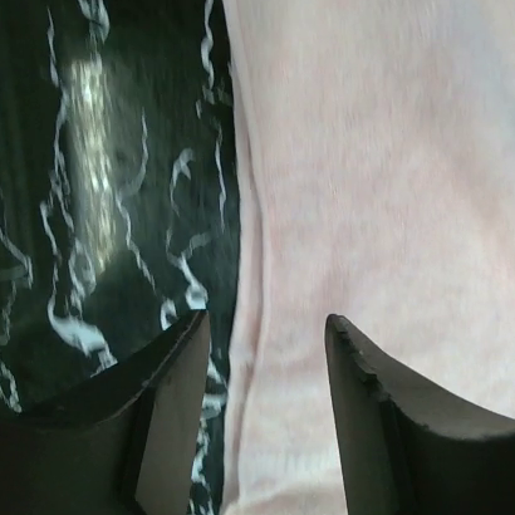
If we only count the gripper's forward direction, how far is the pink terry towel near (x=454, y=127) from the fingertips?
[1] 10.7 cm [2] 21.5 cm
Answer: 1
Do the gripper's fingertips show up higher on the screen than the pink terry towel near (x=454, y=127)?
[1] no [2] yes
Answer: 1
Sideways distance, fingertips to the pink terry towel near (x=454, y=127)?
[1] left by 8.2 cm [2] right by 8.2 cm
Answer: 2
